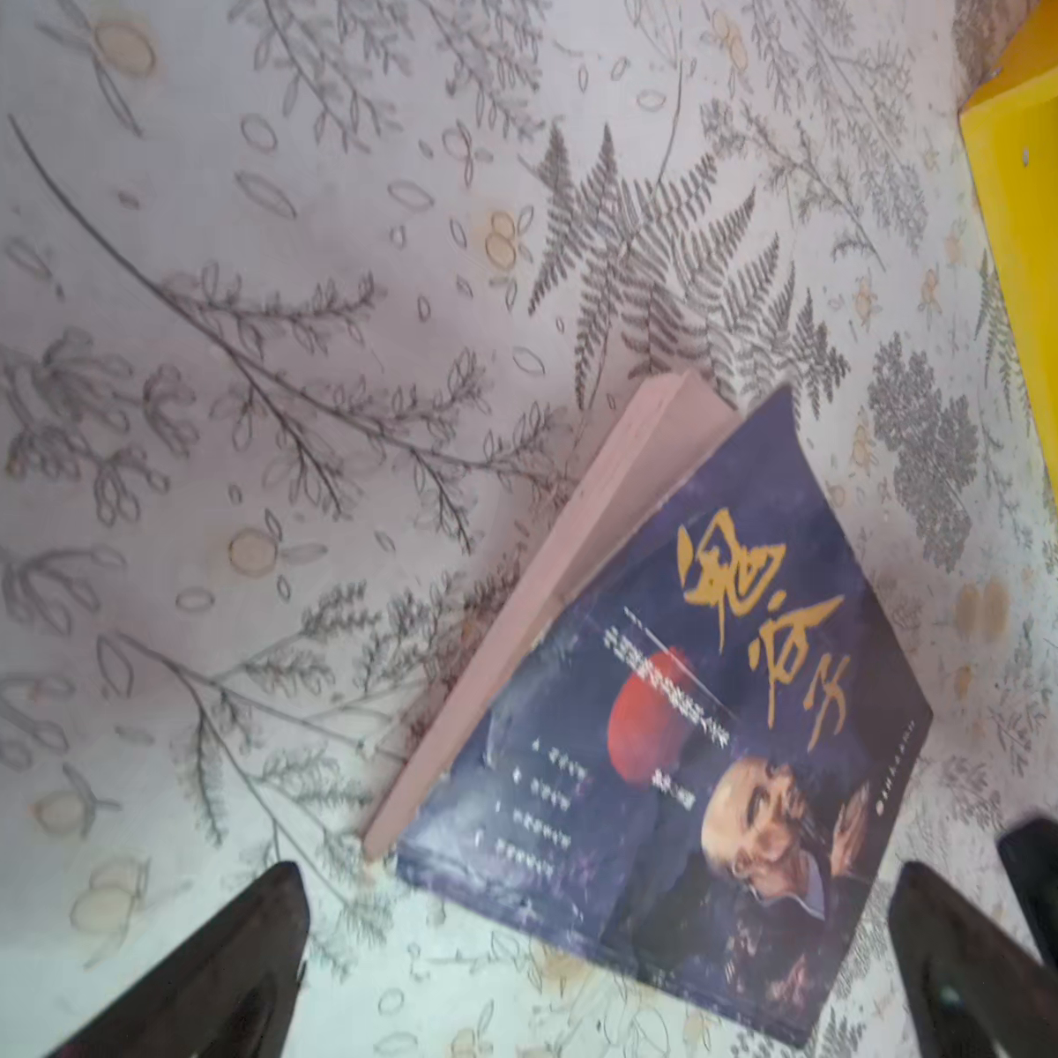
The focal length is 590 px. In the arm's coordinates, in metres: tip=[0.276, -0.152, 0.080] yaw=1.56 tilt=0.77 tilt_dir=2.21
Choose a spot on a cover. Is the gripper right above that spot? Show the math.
Cover: at (659, 813)
Where the gripper would land: (448, 782)
Offset right in the image ≈ 0.069 m
Offset up in the image ≈ -0.026 m
Image right, in the arm's axes = (cos(yaw), sin(yaw)) = (cos(1.56), sin(1.56)) = (0.011, 1.000)
Image up, in the arm's axes = (-sin(yaw), cos(yaw)) = (-1.000, 0.011)
Move = offset right × image right + offset up × image up = 0.069 × (0.011, 1.000) + (-0.026) × (-1.000, 0.011) = (0.027, 0.069) m
Target = tip + move = (0.276, -0.152) + (0.027, 0.069) = (0.303, -0.083) m
Length of the move = √(0.027² + 0.069²) = 0.074 m
Lined up (within 0.02 m)? 0.074 ≥ 0.02, so no
